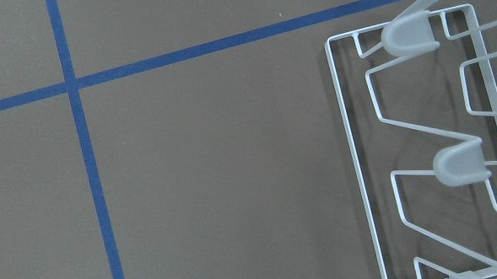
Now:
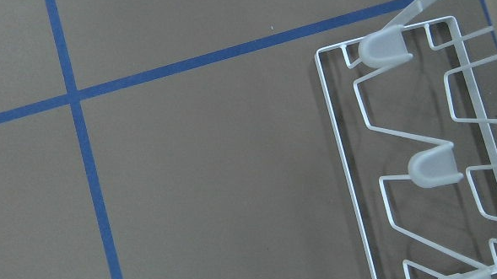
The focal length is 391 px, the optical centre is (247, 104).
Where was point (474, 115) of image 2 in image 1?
[490, 109]
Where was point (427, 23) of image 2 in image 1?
[443, 11]
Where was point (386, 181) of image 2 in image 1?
[397, 176]
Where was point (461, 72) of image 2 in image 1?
[477, 64]
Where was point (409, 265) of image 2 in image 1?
[420, 263]
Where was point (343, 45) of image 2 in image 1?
[354, 33]
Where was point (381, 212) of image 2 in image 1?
[392, 208]
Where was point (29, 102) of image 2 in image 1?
[25, 90]
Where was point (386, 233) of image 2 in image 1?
[396, 229]
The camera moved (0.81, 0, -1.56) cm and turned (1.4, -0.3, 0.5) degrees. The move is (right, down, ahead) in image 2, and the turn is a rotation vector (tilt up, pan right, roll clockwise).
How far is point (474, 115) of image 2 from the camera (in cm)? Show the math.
Match in image 1: (490, 109)
Lens distortion: small
Without the rotation = (490, 109) rotated by (-1.4, 0.3, -0.5) degrees = (493, 116)
Parallax in x = 493 - 474 = 19 px
Pixels from centre = 493 - 247 = 246 px
Depth = (focal length * move right - pixels from centre * move ahead) / parallax = (391 * 0.81 - 246 * (-1.56)) / 19 = (316.71 - (-383.76)) / 19 = 700.47 / 19 = 36.9 cm
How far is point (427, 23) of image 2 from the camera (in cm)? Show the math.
Match in image 1: (443, 11)
Lens distortion: small
Without the rotation = (443, 11) rotated by (-1.4, 0.3, -0.5) degrees = (444, 19)
Parallax in x = 444 - 427 = 17 px
Pixels from centre = 444 - 247 = 197 px
Depth = (focal length * move right - pixels from centre * move ahead) / parallax = (391 * 0.81 - 197 * (-1.56)) / 17 = (316.71 - (-307.32)) / 17 = 624.03 / 17 = 36.7 cm
